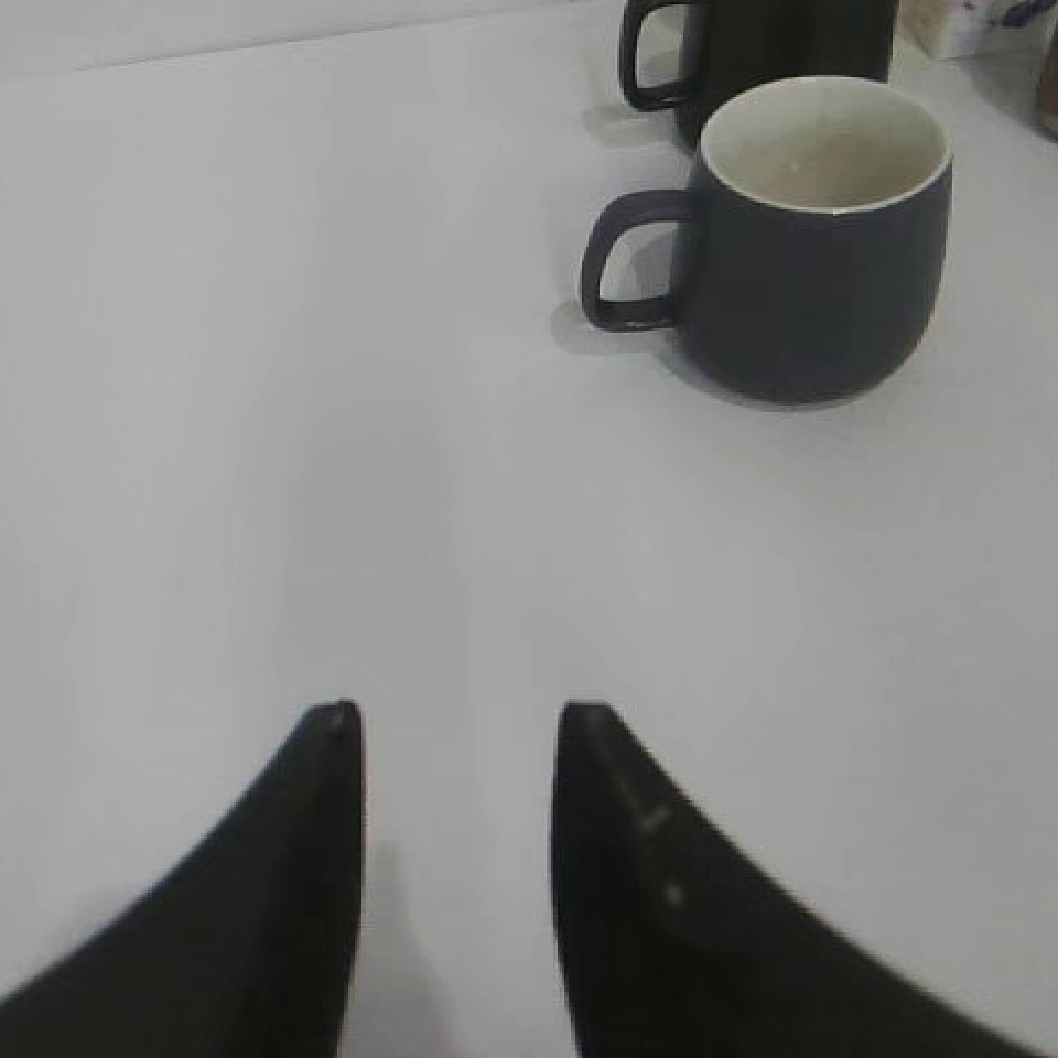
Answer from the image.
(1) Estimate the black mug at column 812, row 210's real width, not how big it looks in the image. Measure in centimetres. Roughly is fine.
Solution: Looks like 9 cm.
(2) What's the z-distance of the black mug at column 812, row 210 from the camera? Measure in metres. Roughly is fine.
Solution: 0.33 m or so.
